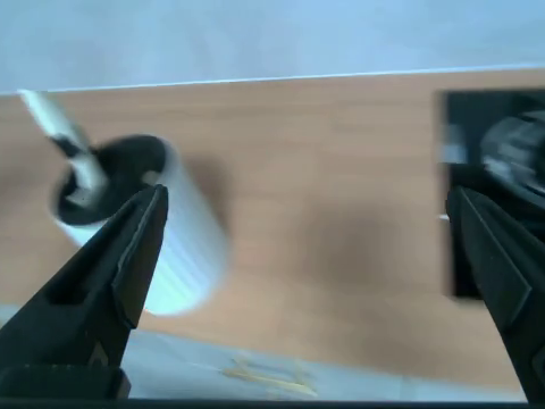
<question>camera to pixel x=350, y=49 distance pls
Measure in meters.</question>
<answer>The z-distance from the camera to pixel x=350, y=49 is 0.787 m.</answer>
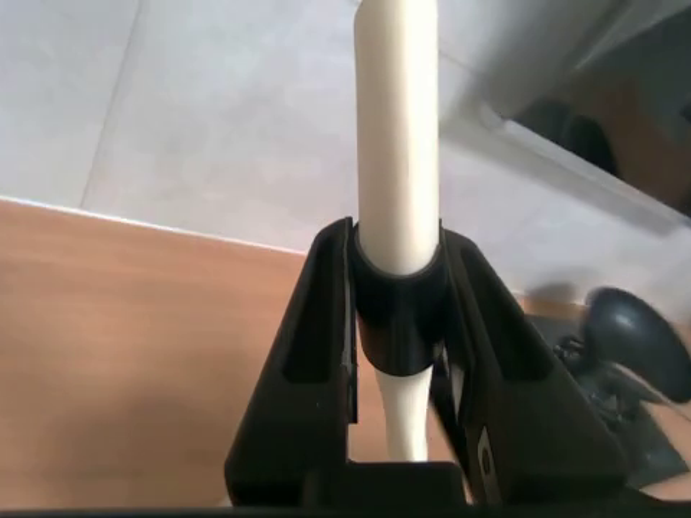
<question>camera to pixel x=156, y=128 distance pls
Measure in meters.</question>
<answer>The z-distance from the camera to pixel x=156, y=128 is 0.621 m.</answer>
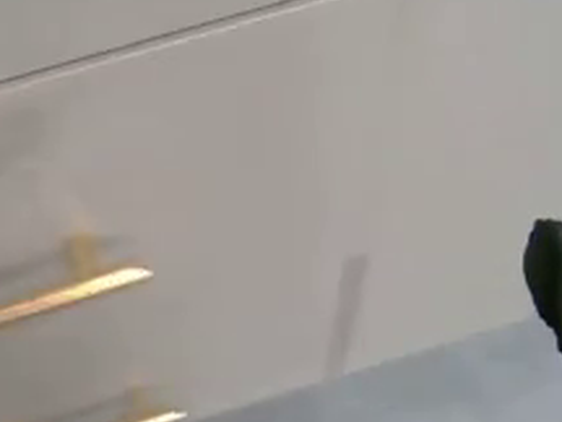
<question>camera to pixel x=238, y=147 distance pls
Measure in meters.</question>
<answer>The z-distance from the camera to pixel x=238, y=147 is 0.455 m.</answer>
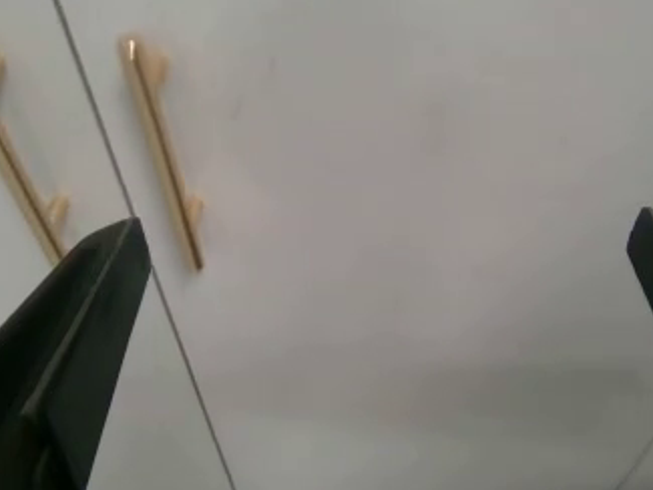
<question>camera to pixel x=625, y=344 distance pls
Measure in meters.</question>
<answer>The z-distance from the camera to pixel x=625, y=344 is 0.472 m.</answer>
